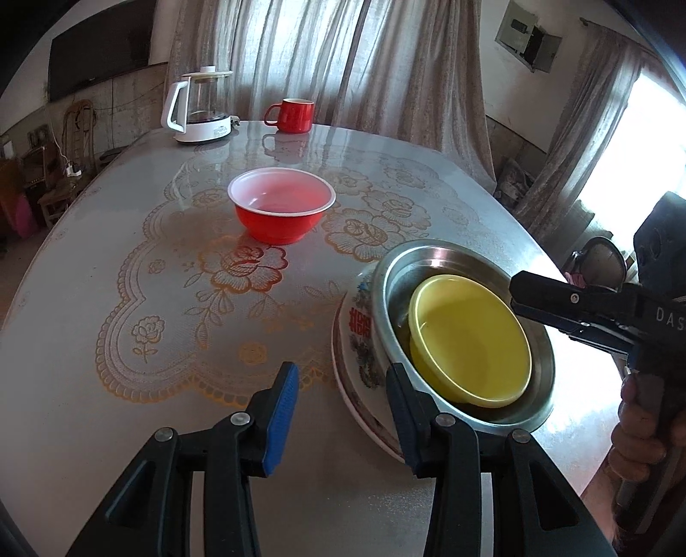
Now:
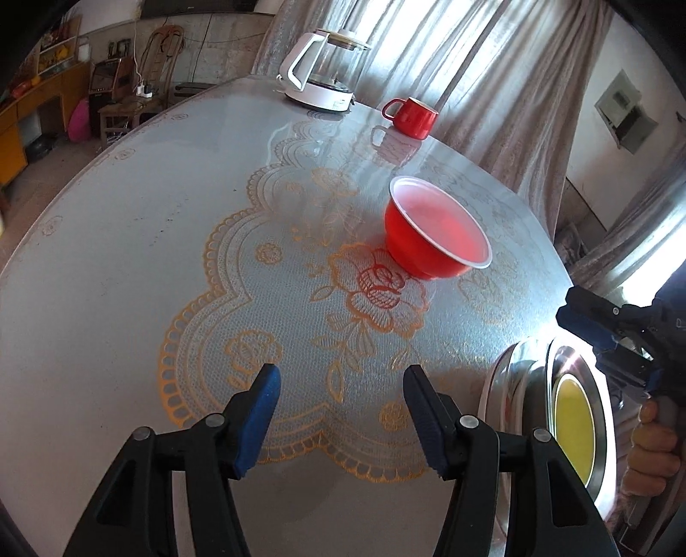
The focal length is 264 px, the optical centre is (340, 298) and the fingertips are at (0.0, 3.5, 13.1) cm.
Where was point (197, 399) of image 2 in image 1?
[118, 368]
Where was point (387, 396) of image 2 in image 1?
[246, 339]
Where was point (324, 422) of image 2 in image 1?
[195, 366]
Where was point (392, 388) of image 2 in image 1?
[250, 333]
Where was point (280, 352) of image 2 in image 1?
[164, 325]
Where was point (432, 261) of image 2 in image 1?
[283, 228]
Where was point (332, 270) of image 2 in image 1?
[201, 262]
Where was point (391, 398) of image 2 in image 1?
[249, 340]
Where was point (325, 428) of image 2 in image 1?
[196, 370]
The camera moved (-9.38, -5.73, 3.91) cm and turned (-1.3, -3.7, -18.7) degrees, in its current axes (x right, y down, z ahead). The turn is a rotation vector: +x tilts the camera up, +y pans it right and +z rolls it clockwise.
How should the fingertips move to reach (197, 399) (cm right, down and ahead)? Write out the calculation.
Same point in image 1: (118, 368)
Lens distortion: too large to triangulate
Estimated depth ≈ 11.3 cm
Right of the camera ≈ -7.3 cm
Down from the camera ≈ 5.1 cm
Offset = (right, down, depth) − fingertips = (-7.3, 5.1, 11.3) − (0.0, 3.5, 13.1) = (-7.3, 1.6, -1.8) cm
Between the fingers? no
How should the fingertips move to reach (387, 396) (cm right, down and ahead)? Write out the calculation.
Same point in image 1: (246, 339)
Lens distortion: too large to triangulate
Estimated depth ≈ 15.4 cm
Right of the camera ≈ 2.9 cm
Down from the camera ≈ 6.1 cm
Offset = (right, down, depth) − fingertips = (2.9, 6.1, 15.4) − (0.0, 3.5, 13.1) = (2.9, 2.6, 2.3) cm
Between the fingers? no
